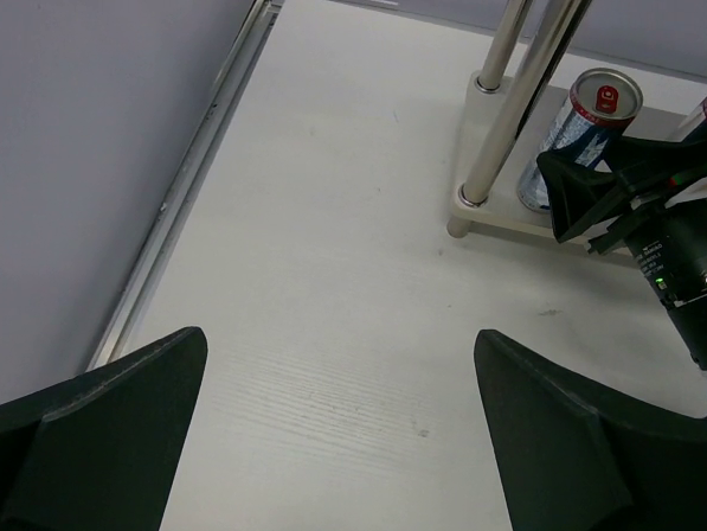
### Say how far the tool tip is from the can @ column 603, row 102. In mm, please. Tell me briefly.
Around 307 mm to the can @ column 603, row 102.

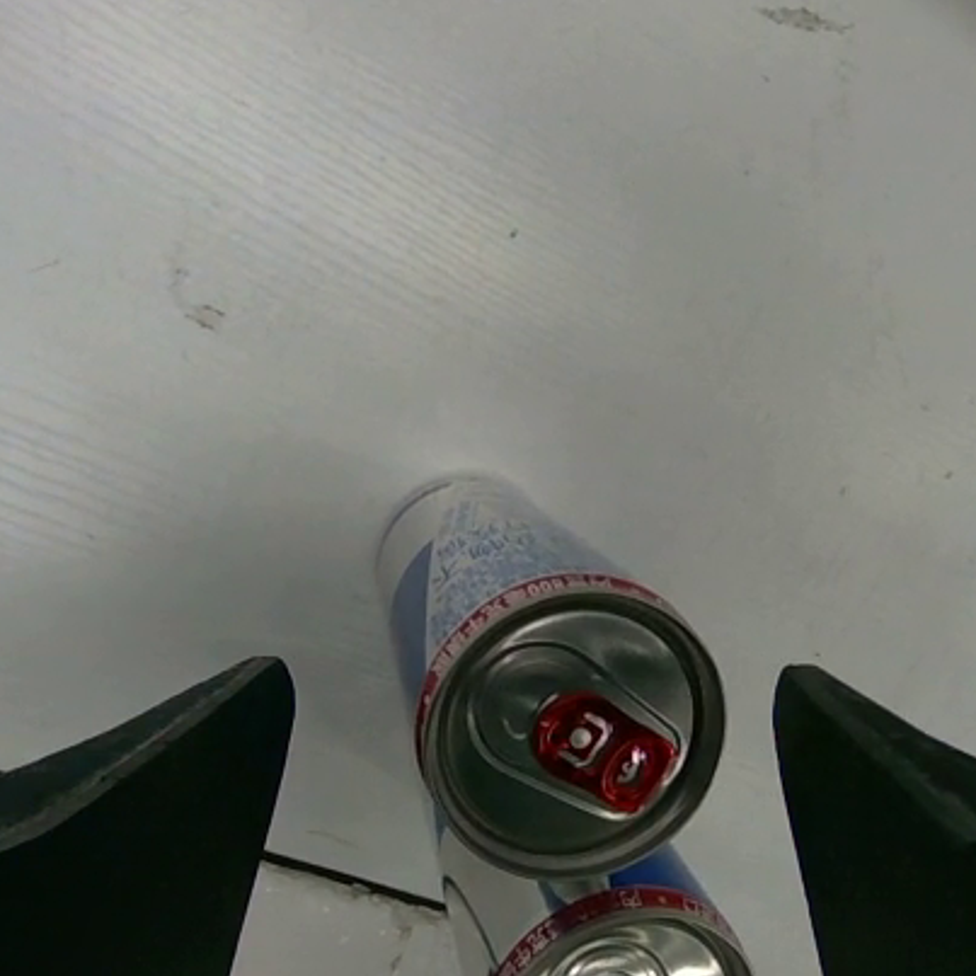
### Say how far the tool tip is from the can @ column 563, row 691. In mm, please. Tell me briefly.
Around 5 mm to the can @ column 563, row 691.

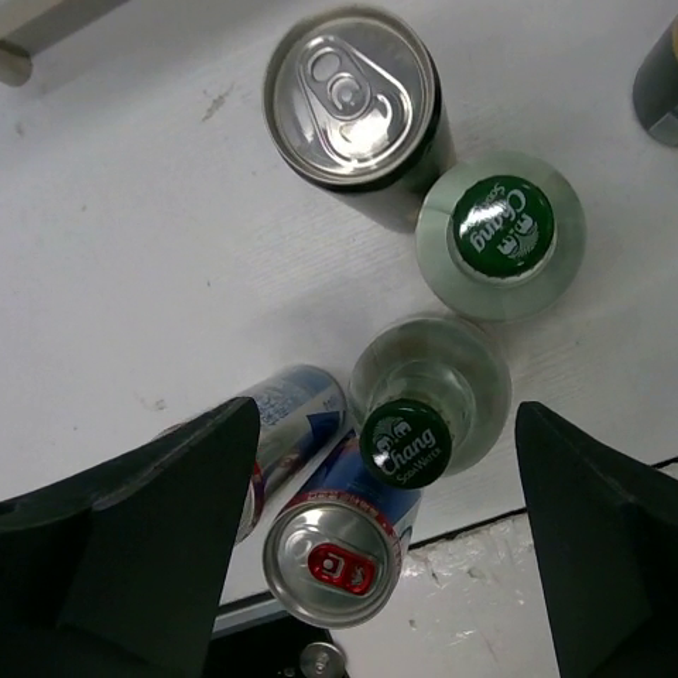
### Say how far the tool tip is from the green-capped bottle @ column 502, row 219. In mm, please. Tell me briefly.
Around 59 mm to the green-capped bottle @ column 502, row 219.

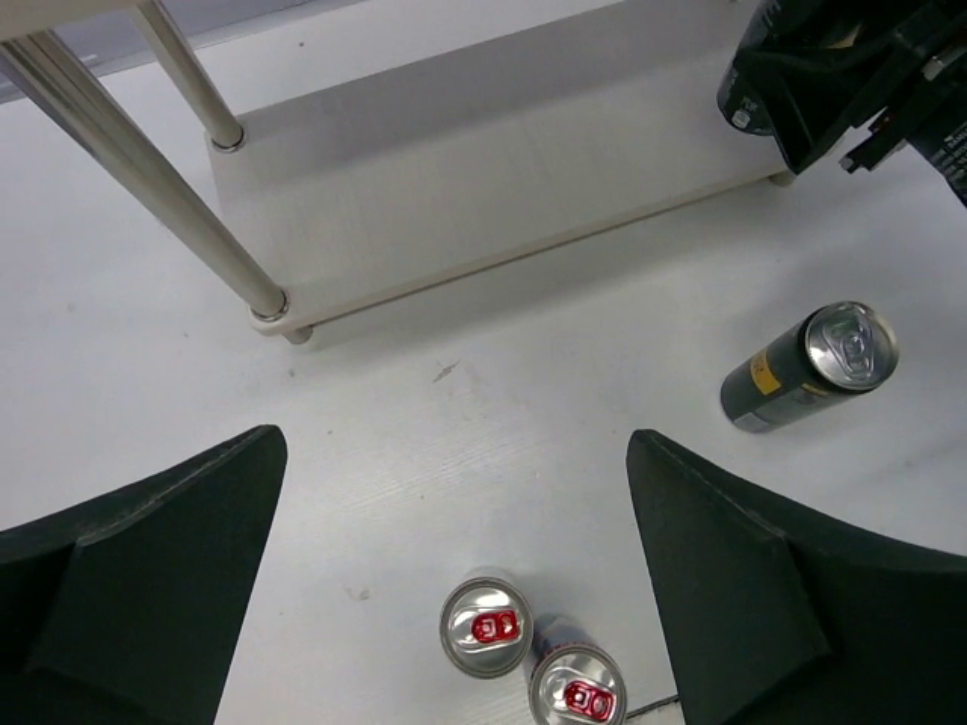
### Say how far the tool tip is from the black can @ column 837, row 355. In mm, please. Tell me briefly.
Around 292 mm to the black can @ column 837, row 355.

